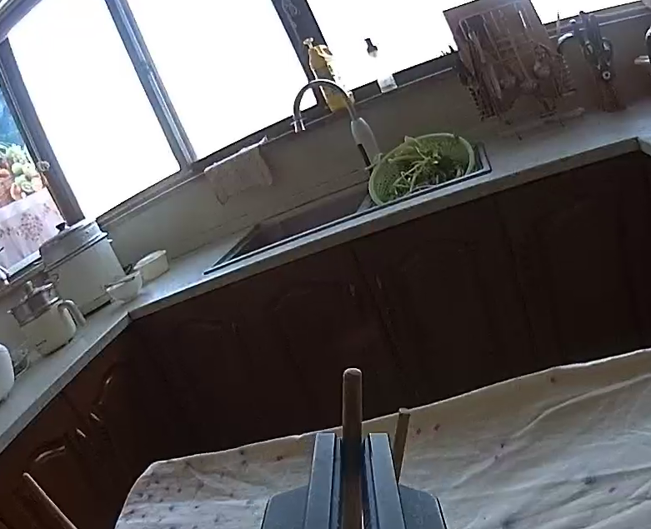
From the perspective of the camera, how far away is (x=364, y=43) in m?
1.588

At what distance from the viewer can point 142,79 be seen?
1.931m

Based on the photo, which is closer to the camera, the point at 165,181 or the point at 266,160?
the point at 266,160

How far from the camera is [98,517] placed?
1.078 m

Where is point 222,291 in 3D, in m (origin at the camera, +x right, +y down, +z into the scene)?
(-0.271, 0.068, 1.331)

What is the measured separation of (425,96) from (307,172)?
0.467 metres

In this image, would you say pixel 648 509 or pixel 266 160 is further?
pixel 266 160

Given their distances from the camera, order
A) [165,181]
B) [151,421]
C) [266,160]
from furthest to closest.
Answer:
[165,181] > [266,160] > [151,421]

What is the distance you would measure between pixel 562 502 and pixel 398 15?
1.677m

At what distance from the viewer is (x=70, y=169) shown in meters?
2.174

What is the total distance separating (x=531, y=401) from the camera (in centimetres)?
42.3

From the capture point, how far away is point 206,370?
1444mm

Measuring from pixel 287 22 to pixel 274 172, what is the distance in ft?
1.880

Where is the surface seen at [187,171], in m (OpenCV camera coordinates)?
(-0.555, -0.381, 1.998)

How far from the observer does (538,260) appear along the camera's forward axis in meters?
1.106

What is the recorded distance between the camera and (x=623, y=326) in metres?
1.097

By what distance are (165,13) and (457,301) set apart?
1605mm

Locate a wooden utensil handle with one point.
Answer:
(352, 402)
